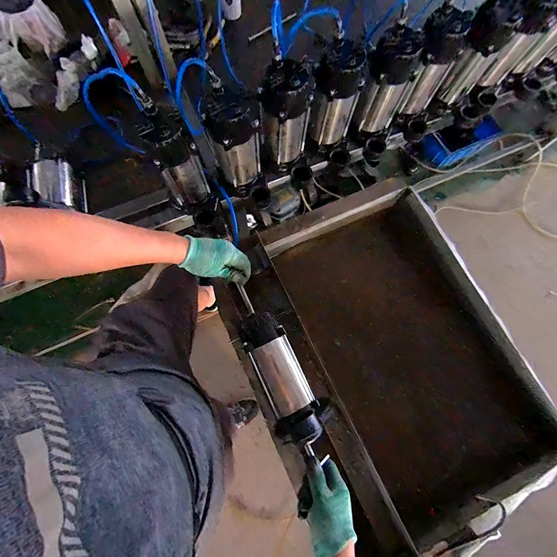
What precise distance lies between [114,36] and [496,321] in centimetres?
124.7

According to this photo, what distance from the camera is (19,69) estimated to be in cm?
75.5

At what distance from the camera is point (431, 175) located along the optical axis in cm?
157.0

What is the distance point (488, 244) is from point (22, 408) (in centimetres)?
200.9

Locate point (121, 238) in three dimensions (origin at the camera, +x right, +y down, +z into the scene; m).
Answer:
(-0.235, -0.060, 0.412)

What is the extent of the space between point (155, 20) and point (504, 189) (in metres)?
1.828

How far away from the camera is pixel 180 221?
0.694 m

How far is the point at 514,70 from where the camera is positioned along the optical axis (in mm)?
771

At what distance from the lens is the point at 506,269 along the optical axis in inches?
64.94

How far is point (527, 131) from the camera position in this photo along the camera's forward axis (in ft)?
4.857

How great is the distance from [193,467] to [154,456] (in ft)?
0.296

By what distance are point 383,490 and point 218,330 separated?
1.019 metres

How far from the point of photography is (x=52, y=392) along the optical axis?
0.240 m

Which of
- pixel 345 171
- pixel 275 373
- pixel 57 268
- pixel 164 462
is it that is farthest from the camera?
pixel 345 171

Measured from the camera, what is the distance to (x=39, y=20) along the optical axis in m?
0.706

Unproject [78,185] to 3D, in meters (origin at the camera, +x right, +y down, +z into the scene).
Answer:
(-0.485, -0.226, 0.669)

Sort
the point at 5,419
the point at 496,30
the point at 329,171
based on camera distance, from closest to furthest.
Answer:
the point at 5,419
the point at 496,30
the point at 329,171

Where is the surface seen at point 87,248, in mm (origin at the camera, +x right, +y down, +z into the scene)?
(-264, -42, 382)

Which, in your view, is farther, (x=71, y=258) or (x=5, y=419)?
(x=71, y=258)

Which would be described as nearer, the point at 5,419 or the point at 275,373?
the point at 5,419

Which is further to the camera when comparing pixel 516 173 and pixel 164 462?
pixel 516 173

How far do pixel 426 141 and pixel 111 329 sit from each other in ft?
5.569

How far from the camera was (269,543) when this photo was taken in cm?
117.1
